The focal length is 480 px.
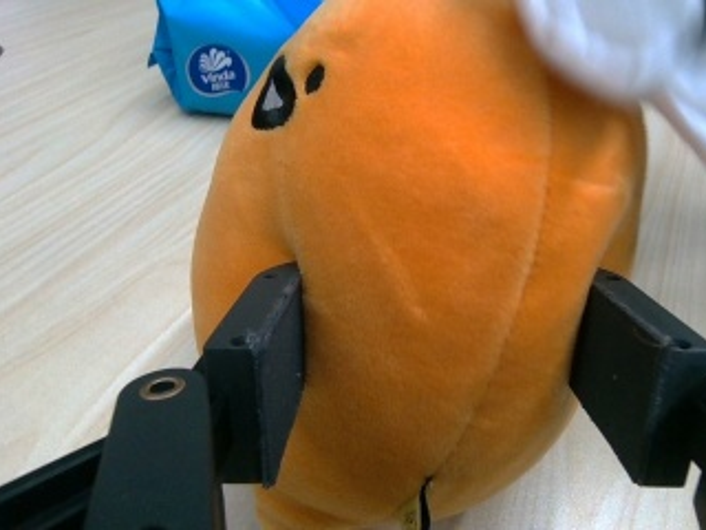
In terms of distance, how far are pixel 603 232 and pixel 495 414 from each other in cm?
3.6

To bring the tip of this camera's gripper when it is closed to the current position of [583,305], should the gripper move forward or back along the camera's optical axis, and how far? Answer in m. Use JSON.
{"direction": "back", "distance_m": 0.030}

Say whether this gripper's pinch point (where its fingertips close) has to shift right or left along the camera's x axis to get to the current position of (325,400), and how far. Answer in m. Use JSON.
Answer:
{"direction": "left", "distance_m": 0.024}

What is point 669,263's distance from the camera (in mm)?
216

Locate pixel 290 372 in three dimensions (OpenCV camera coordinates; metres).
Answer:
(-0.010, 0.018, 0.081)

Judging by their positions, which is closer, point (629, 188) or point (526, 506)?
point (629, 188)

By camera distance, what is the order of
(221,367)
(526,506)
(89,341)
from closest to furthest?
1. (221,367)
2. (526,506)
3. (89,341)

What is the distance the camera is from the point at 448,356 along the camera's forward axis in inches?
2.96

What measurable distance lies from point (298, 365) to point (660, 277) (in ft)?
0.646

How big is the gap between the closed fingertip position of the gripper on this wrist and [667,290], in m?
0.155

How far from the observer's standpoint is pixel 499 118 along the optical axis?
7.2cm

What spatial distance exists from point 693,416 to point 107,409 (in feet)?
0.557

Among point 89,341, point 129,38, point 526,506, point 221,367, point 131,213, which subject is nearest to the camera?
point 221,367

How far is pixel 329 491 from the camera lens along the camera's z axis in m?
0.091

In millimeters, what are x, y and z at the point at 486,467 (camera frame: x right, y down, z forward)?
(24, 37, 85)

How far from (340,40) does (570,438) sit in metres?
0.147

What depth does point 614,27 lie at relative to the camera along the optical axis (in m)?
0.067

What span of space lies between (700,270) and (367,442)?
210mm

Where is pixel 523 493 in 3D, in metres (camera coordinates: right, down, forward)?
(0.054, 0.072, 0.147)

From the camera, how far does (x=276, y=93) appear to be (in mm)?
89

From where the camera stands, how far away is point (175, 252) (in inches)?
8.70

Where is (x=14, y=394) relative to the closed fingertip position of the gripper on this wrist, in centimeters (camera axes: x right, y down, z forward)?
(-13.5, 3.7, 6.1)

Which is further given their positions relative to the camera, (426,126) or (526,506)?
(526,506)

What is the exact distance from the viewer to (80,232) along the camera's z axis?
0.230 metres

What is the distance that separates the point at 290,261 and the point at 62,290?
0.510ft

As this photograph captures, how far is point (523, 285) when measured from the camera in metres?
0.074

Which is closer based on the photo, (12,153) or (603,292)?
(603,292)
